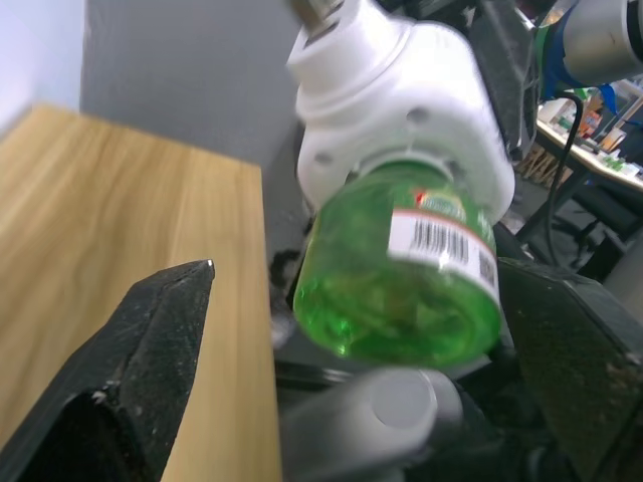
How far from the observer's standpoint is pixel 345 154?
10.2cm

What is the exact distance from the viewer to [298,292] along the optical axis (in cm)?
9.2

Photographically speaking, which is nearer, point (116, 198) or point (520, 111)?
point (520, 111)

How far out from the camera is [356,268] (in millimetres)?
80

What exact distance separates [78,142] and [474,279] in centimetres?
48.7

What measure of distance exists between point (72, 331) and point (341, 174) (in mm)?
273

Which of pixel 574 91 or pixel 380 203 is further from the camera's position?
pixel 574 91

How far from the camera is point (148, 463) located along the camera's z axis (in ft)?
0.202

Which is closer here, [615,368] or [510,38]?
[615,368]

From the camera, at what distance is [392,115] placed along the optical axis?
0.302 feet

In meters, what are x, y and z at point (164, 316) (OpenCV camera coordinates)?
(-0.028, 0.014, 0.070)

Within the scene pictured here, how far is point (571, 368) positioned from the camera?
0.231 ft

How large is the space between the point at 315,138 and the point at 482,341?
64 millimetres

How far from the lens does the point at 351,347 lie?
0.095 m

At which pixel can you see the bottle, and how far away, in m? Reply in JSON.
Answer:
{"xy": [413, 271], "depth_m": 0.077}

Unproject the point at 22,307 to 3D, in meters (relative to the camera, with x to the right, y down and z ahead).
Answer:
(-0.218, 0.049, 0.285)

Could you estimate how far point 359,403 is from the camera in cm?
37.0

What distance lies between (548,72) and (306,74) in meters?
0.273
